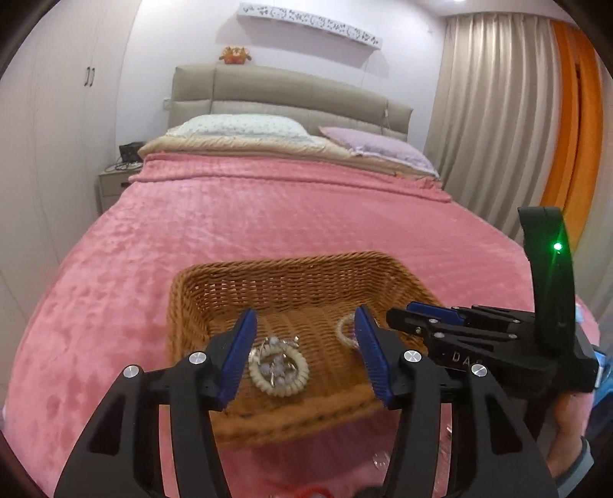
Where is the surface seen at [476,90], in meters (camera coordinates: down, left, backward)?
(-1.446, -1.502, -1.285)

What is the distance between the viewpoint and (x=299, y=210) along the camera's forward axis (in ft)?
1.945

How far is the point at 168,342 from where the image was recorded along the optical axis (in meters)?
0.154

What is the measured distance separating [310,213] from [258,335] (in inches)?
15.76

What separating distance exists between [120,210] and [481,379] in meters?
0.675

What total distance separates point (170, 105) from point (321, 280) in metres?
1.616

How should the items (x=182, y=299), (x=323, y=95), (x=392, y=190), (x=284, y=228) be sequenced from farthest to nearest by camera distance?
1. (x=323, y=95)
2. (x=392, y=190)
3. (x=284, y=228)
4. (x=182, y=299)

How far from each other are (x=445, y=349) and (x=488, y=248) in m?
0.813

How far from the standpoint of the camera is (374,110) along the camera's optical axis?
1.565m

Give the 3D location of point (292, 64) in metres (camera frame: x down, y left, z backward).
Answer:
(-1.431, 0.110, -1.356)

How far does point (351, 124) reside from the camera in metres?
1.568

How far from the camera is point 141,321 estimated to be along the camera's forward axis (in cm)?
22.3

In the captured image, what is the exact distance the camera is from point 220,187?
0.678 metres

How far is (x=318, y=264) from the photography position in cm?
29.2

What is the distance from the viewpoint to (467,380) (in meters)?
0.065

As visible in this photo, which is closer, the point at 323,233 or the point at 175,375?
the point at 175,375

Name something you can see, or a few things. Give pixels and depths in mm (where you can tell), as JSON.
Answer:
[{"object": "cream coil band", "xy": [264, 383]}, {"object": "pink bedspread", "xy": [268, 222], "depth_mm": 509}, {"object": "wicker basket", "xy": [291, 276], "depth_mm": 279}, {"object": "silver beaded chain", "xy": [277, 368]}]

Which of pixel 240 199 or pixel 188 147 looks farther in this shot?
pixel 188 147
